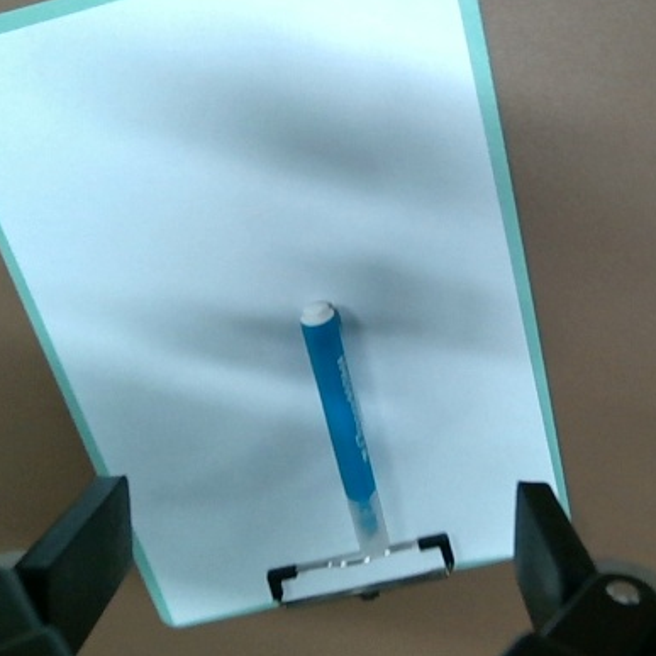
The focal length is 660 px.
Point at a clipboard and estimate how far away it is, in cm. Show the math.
Location: (216, 144)
Edges: (41, 342), (516, 216)
Apparent size = √((516 − 41)² + (342 − 216)²) = 491 px
Physical size ≈ 22.2 cm
Distance from the camera = focal length × physical size ÷ apparent size = 660 × 22.2 ÷ 491 = 29.8 cm
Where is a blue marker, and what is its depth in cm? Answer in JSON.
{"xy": [321, 322], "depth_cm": 28.5}
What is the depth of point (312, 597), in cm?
33.8
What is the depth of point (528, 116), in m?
0.274
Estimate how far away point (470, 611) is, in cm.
35.1
